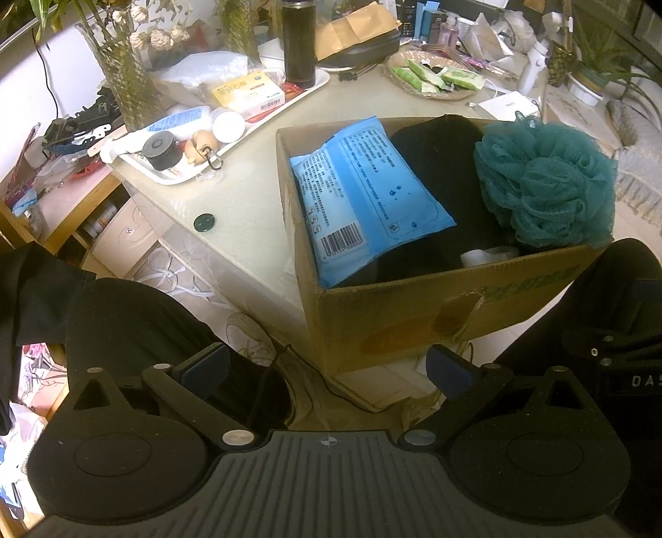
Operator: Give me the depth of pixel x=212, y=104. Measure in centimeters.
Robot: Approximately 46.4 centimeters
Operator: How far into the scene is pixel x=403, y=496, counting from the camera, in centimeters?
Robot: Approximately 4.0 centimeters
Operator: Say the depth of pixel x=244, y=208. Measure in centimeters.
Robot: Approximately 38.7 centimeters
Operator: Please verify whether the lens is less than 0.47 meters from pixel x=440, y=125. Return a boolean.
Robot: True
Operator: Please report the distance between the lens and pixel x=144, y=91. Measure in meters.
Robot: Approximately 0.388 meters
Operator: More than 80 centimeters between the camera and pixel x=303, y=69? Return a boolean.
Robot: False
